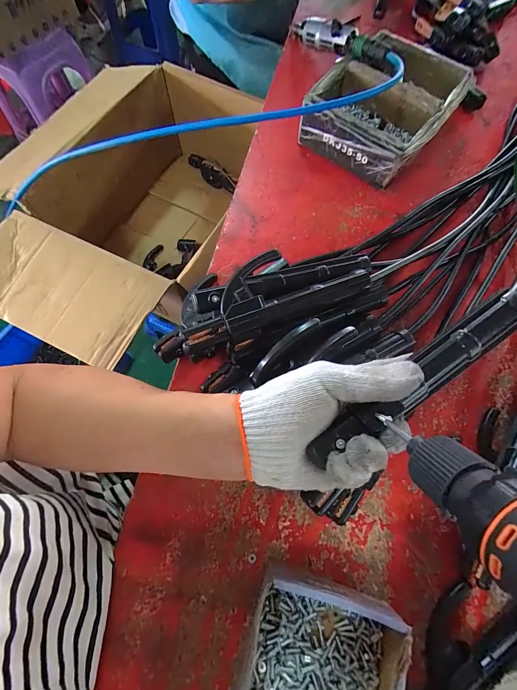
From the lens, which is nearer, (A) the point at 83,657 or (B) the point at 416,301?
(A) the point at 83,657

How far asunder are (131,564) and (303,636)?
0.578 ft

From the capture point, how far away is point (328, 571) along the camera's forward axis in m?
0.30

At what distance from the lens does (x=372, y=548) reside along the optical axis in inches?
12.23

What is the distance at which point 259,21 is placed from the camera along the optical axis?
0.64 metres

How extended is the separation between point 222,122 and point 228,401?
34.2cm

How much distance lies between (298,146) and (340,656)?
65.8 centimetres

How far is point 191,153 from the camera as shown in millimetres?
869

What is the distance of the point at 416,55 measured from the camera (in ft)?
1.64

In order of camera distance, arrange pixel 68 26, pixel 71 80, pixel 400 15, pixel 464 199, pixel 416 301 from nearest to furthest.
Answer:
pixel 416 301 → pixel 464 199 → pixel 400 15 → pixel 68 26 → pixel 71 80

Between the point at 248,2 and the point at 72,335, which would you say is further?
the point at 248,2

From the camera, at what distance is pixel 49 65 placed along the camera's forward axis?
104.1 cm

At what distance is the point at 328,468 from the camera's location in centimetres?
20.3

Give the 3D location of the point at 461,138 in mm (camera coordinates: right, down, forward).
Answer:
(353, -359, 525)

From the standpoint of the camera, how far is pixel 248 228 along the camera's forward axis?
44.5 cm

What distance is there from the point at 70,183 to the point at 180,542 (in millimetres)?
704

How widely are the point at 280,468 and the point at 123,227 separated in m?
0.77

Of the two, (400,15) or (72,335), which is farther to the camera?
(400,15)

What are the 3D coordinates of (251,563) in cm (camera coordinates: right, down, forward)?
(-0.7, 21.8, 30.3)

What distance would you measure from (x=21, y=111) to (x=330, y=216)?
61.56 inches

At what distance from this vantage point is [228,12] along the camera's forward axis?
638 mm

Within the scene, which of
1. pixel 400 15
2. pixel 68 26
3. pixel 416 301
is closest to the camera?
pixel 416 301

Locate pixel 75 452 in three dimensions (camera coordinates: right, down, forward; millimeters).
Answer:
(-157, 91, 258)
